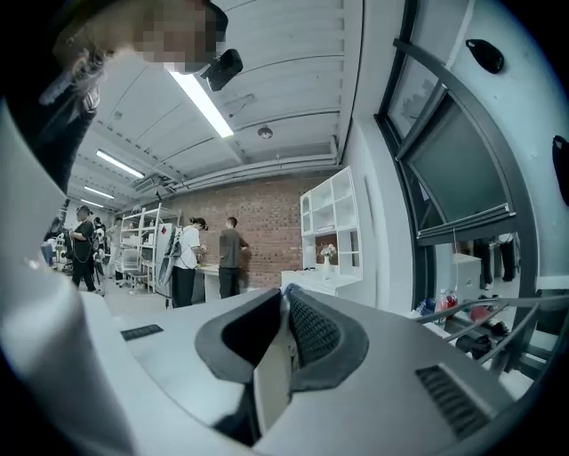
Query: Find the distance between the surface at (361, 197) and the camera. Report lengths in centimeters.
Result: 130.0 cm
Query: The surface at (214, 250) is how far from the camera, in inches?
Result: 105.1 in
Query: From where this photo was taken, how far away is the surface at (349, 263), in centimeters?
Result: 141.8 cm
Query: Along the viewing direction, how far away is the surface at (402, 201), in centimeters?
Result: 103.0 cm
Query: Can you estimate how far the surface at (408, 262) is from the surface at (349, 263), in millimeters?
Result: 617 mm
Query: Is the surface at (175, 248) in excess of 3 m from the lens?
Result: no
